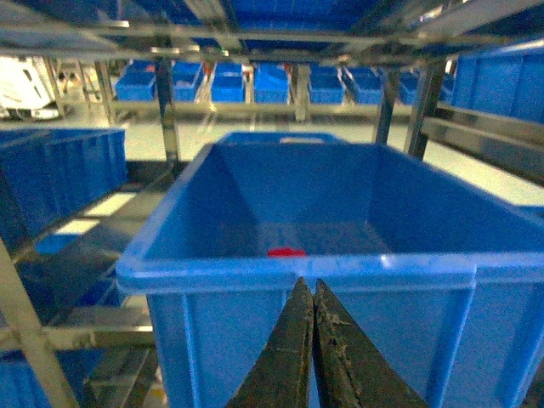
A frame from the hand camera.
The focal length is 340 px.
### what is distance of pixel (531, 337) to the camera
About 26.8 centimeters.

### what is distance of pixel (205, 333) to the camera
About 23.7 centimeters.

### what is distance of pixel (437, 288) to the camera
About 22.3 centimeters.

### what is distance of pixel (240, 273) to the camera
About 21.3 centimeters.

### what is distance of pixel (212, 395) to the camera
About 26.7 centimeters.

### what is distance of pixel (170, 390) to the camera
About 26.1 centimeters.

